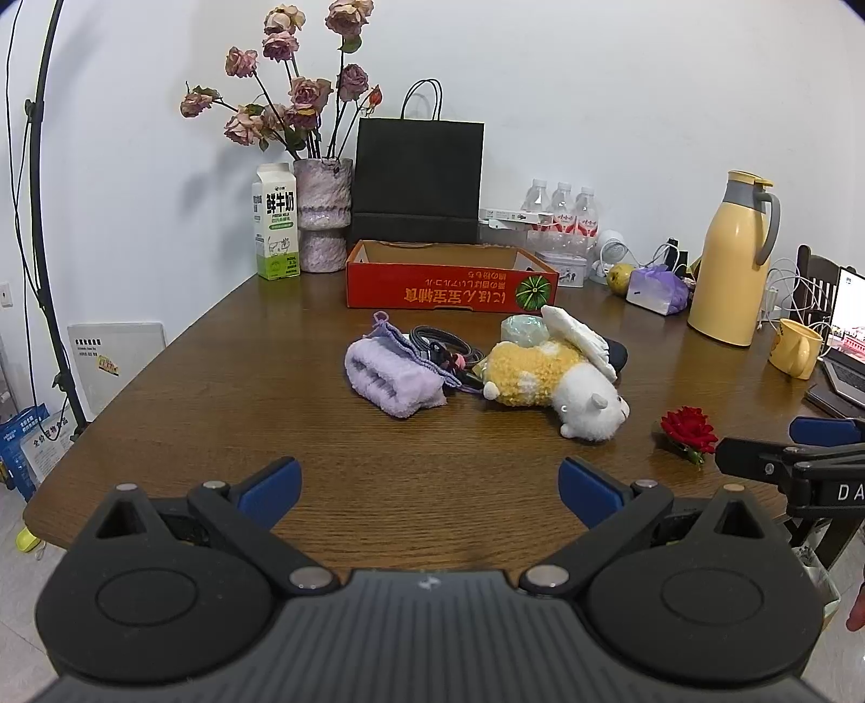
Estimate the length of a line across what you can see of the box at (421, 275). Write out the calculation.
Actual size ~ 32.2 cm
Edges: (347, 273), (557, 281)
Size in the image = sqrt((557 - 347)**2 + (281 - 273)**2) = 210 px
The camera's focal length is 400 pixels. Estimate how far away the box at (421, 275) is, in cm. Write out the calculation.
Depth = focal length * actual size / size in the image = 400 * 32.2 / 210 = 61.3 cm
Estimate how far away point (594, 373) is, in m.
0.334
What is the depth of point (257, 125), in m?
0.576
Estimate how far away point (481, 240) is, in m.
0.816
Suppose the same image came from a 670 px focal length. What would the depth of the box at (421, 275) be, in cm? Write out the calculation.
Depth = focal length * actual size / size in the image = 670 * 32.2 / 210 = 102.7 cm
